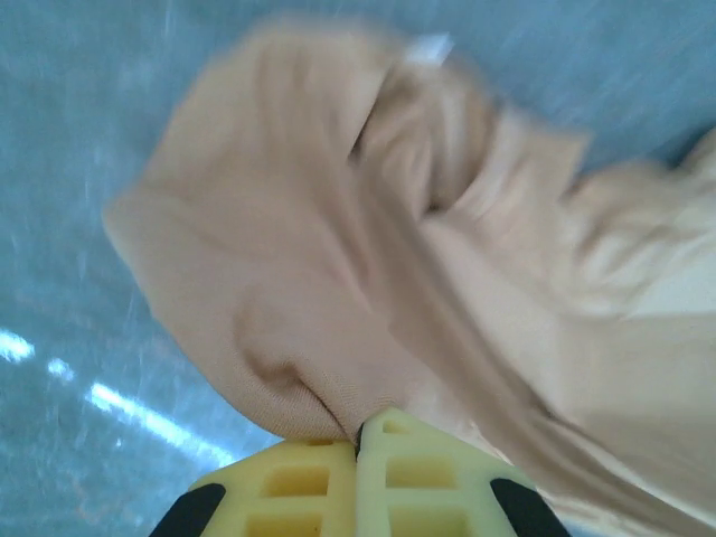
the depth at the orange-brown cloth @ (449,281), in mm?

271mm.

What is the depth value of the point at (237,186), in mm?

238mm.

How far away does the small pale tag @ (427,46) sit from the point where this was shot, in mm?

257mm.

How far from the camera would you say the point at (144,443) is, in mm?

246mm.

